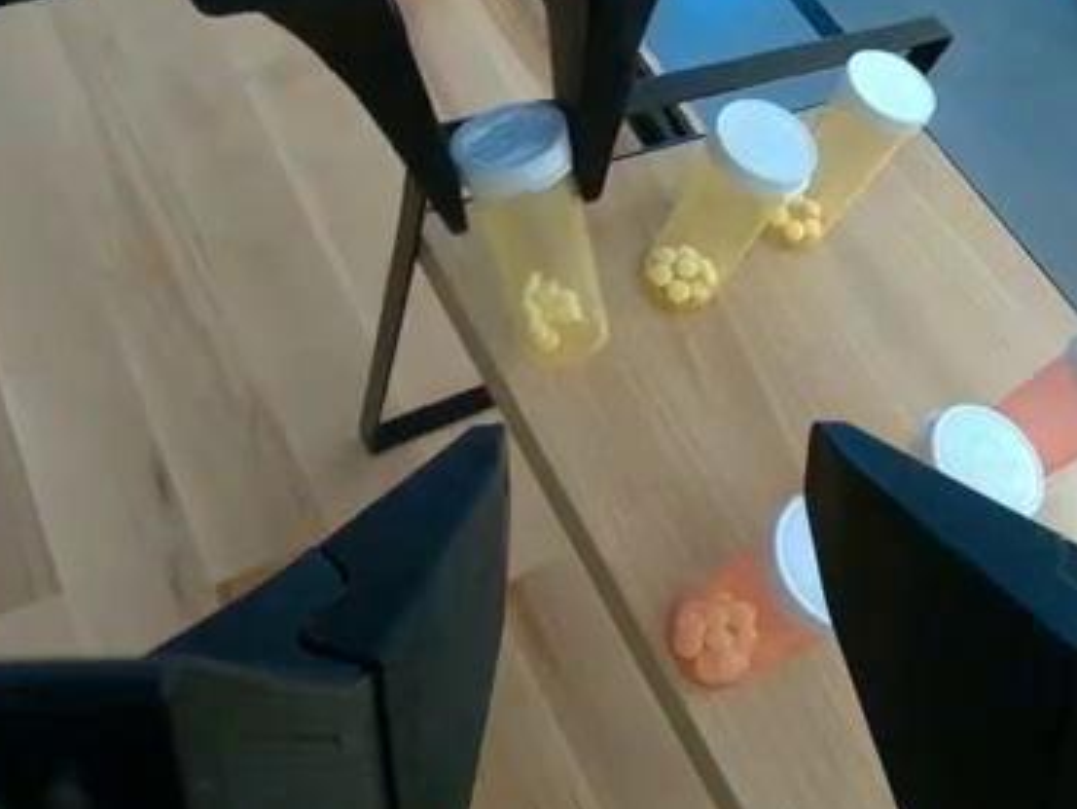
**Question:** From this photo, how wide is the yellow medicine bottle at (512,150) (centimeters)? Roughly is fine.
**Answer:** Just about 2 centimeters.

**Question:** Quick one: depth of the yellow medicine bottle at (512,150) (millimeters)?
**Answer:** The yellow medicine bottle at (512,150) sits about 199 millimeters away.

